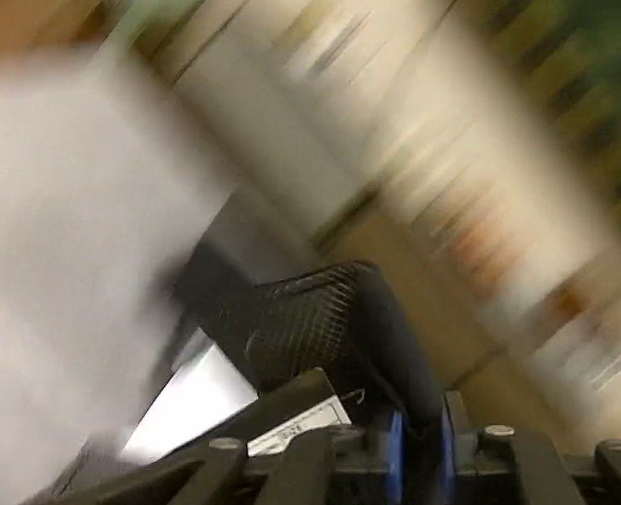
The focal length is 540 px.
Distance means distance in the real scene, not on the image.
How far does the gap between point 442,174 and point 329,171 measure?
33.2 cm

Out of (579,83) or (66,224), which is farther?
(579,83)

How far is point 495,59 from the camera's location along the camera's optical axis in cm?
154.8

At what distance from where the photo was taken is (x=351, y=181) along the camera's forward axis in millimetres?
1454

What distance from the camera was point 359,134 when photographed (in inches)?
55.58

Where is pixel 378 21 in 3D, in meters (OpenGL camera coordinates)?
(0.191, 0.733, -1.595)

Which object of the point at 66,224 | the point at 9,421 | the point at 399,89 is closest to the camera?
the point at 9,421

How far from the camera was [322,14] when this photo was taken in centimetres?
158.6

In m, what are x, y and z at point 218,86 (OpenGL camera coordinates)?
(-0.269, 0.463, -1.459)

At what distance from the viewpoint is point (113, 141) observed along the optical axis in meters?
0.522

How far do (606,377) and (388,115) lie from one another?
1.116 m

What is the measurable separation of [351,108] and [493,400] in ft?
3.181

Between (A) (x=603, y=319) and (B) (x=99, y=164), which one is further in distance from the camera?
(A) (x=603, y=319)

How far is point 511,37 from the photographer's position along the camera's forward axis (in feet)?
4.710

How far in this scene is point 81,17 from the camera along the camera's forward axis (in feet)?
5.035

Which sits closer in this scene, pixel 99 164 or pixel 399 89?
pixel 99 164

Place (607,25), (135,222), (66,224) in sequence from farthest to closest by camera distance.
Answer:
(607,25) → (135,222) → (66,224)

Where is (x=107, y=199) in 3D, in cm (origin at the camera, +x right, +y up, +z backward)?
(-18.7, 4.8, -46.6)

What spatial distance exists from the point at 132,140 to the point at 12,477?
382mm

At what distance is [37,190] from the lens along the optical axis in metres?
0.405

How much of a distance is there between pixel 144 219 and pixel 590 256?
1.630m

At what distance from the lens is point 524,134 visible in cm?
160.6

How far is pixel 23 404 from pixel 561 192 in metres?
1.703
